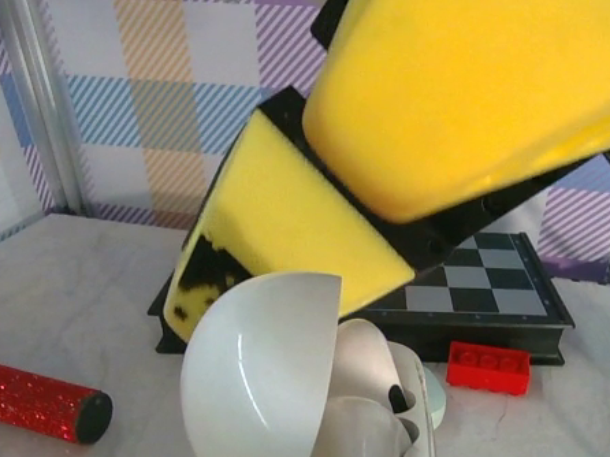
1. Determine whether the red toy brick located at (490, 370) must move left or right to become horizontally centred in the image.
left
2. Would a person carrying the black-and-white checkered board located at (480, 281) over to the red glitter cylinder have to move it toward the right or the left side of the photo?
left
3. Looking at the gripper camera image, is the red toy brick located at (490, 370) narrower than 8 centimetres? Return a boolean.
true
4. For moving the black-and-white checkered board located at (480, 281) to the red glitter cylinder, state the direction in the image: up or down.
down
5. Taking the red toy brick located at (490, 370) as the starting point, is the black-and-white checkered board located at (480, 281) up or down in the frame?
up
